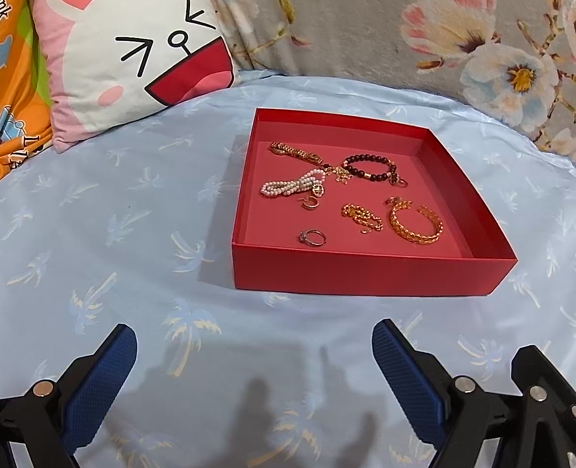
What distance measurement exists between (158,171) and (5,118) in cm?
32.6

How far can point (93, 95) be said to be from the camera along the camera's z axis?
1.142ft

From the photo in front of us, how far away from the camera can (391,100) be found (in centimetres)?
49.7

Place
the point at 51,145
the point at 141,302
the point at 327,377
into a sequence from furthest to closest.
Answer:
1. the point at 51,145
2. the point at 141,302
3. the point at 327,377

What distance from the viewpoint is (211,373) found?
6.92 inches

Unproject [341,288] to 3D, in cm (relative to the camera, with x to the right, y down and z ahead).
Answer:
(4.1, 4.1, 22.2)

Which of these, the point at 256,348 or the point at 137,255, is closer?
the point at 256,348

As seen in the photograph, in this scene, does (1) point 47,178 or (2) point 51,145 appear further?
(2) point 51,145

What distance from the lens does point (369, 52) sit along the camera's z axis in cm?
49.2

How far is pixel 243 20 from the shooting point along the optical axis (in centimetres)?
50.0

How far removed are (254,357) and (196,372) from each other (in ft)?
0.13

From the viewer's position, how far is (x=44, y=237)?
235 millimetres

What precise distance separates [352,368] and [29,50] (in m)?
0.65

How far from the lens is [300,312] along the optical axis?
216mm

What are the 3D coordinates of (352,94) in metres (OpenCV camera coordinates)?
(0.125, -0.256, 0.504)

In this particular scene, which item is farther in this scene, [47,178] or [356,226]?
[47,178]

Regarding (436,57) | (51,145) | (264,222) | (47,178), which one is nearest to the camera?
(264,222)

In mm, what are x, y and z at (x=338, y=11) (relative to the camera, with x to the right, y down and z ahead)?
(107, -407, 438)

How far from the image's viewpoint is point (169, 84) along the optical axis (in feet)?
1.37

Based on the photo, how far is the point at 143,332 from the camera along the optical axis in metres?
0.19

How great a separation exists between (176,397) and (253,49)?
629mm

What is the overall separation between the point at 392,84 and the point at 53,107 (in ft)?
2.03
